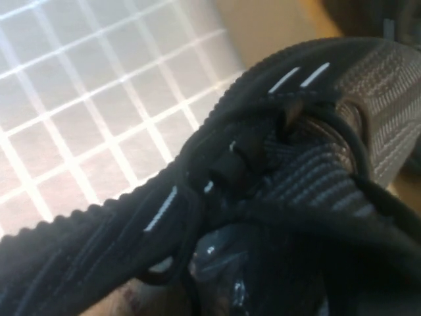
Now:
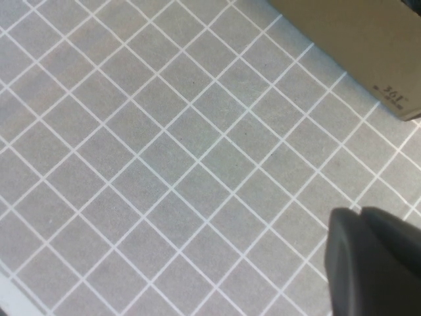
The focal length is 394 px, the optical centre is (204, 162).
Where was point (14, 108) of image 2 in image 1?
out of view
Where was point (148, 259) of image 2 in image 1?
out of view
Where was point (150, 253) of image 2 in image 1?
out of view
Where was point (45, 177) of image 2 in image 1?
out of view
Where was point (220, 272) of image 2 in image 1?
out of view
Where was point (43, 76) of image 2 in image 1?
out of view
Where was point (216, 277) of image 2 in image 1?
out of view
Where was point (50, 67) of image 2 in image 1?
out of view
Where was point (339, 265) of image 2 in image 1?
on the gripper
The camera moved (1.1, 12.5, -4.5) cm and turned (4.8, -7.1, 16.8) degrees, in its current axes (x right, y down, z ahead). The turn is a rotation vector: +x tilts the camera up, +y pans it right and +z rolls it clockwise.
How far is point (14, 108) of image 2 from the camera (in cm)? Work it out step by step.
In image 1: out of view, so can't triangulate
Estimated depth ≈ 39.8 cm
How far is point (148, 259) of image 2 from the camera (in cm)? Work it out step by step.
In image 1: out of view, so can't triangulate
Estimated depth ≈ 37.6 cm
